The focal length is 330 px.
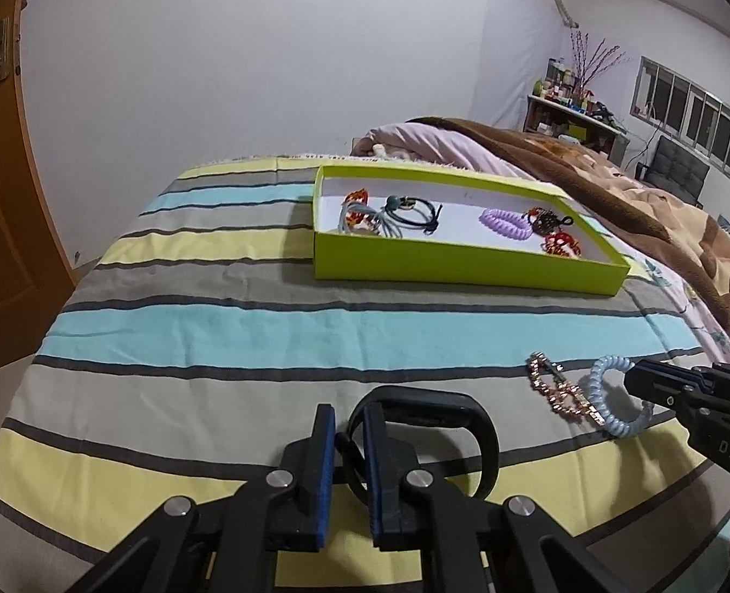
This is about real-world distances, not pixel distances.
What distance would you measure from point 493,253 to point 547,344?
7.0cm

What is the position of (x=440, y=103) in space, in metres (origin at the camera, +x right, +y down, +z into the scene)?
(0.401, -1.019, 1.512)

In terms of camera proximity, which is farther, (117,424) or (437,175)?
(437,175)

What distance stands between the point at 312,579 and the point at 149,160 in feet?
4.07

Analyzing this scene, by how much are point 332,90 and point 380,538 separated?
143.3 centimetres

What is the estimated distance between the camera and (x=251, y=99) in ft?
3.31

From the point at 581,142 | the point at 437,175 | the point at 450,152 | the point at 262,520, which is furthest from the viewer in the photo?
the point at 581,142

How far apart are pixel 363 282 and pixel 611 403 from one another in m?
0.18

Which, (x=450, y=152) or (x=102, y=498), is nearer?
(x=102, y=498)

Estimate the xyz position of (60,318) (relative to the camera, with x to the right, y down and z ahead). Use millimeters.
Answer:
(-217, 9, 163)

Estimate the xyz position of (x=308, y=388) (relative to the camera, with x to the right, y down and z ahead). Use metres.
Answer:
(-0.027, 0.044, 0.152)

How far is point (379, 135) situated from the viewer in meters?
0.70

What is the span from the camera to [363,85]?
1.23m

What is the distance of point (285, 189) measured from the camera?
33.2cm

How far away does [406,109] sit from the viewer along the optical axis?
1429 mm

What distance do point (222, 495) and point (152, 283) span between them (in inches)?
6.25

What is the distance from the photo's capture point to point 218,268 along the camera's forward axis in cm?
21.8

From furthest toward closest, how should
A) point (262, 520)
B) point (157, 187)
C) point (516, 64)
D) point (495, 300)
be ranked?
1. point (516, 64)
2. point (157, 187)
3. point (495, 300)
4. point (262, 520)

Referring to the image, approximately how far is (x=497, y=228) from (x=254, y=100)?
1108 millimetres

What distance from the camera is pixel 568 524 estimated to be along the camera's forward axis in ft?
0.34

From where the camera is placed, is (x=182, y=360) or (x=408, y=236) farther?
(x=408, y=236)

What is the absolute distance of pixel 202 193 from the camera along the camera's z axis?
32.3cm

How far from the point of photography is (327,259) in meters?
0.21
